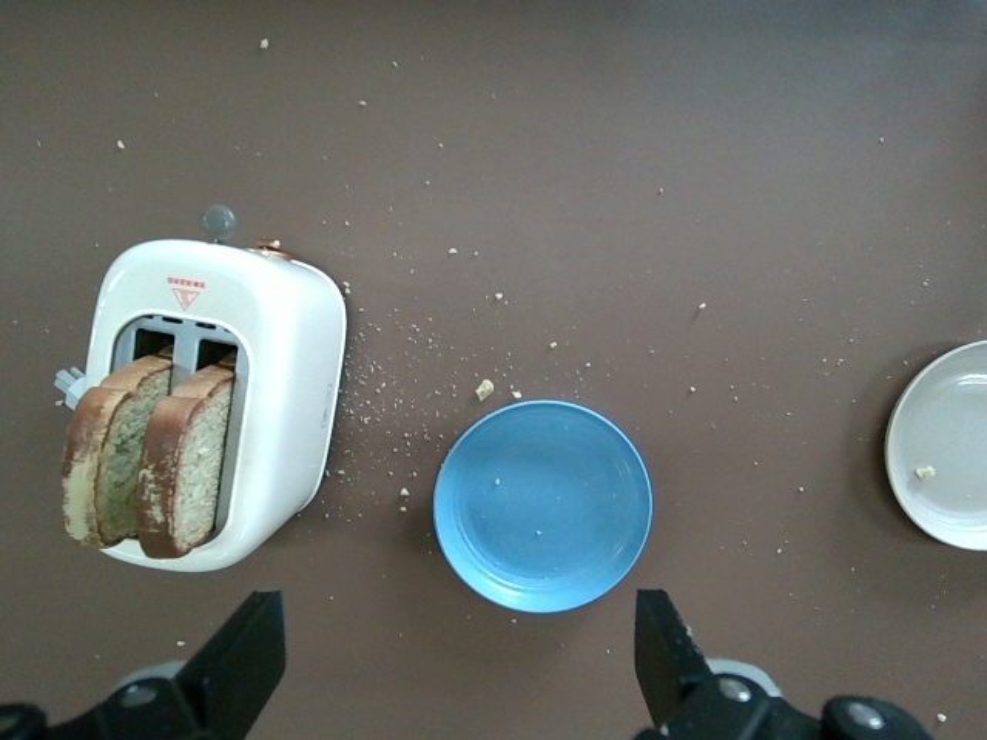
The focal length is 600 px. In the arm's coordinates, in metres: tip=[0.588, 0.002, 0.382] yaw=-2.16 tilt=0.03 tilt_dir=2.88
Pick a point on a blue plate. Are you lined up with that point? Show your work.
Blue plate: pixel (543, 489)
Spot straight below the gripper: (484, 395)
Gap right in the picture: about 0.054 m
Gap up in the picture: about -0.089 m
Picture right, in the arm's axes = (cos(yaw), sin(yaw)) = (cos(-2.16), sin(-2.16)) = (-0.556, -0.831)
Picture up, in the arm's axes = (-sin(yaw), cos(yaw)) = (0.831, -0.556)
Move = gap right * picture right + gap up * picture up = 0.054 * (-0.556, -0.831) + (-0.089) * (0.831, -0.556) = (-0.104, 0.005) m
Target = tip + move = (0.588, 0.002) + (-0.104, 0.005) = (0.484, 0.007) m
Length of the move = sqrt((-0.104)^2 + 0.005^2) = 0.104 m
Lined up (within 0.02 m)? 0.104 >= 0.02, so no
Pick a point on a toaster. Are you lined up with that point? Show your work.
Toaster: pixel (207, 299)
Spot straight below the gripper: (484, 395)
Gap right in the picture: about -0.172 m
Gap up in the picture: about 0.087 m
Picture right, in the arm's axes = (cos(yaw), sin(yaw)) = (cos(-2.16), sin(-2.16)) = (-0.556, -0.831)
Picture up, in the arm's axes = (-sin(yaw), cos(yaw)) = (0.831, -0.556)
Move = gap right * picture right + gap up * picture up = -0.172 * (-0.556, -0.831) + 0.087 * (0.831, -0.556) = (0.168, 0.095) m
Target = tip + move = (0.588, 0.002) + (0.168, 0.095) = (0.756, 0.097) m
Length of the move = sqrt(0.168^2 + 0.095^2) = 0.193 m
Lined up (within 0.02 m)? 0.193 >= 0.02, so no
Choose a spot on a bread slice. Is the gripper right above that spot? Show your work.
Bread slice: pixel (104, 440)
Spot straight below the gripper: (484, 395)
Gap right in the picture: about -0.204 m
Gap up in the picture: about 0.012 m (measured in the arm's xy plane; from this camera angle, the point appears below the landing spot)
Picture right, in the arm's axes = (cos(yaw), sin(yaw)) = (cos(-2.16), sin(-2.16)) = (-0.556, -0.831)
Picture up, in the arm's axes = (-sin(yaw), cos(yaw)) = (0.831, -0.556)
Move = gap right * picture right + gap up * picture up = -0.204 * (-0.556, -0.831) + 0.012 * (0.831, -0.556) = (0.123, 0.163) m
Target = tip + move = (0.588, 0.002) + (0.123, 0.163) = (0.711, 0.165) m
Length of the move = sqrt(0.123^2 + 0.163^2) = 0.204 m
Lined up (within 0.02 m)? 0.204 >= 0.02, so no
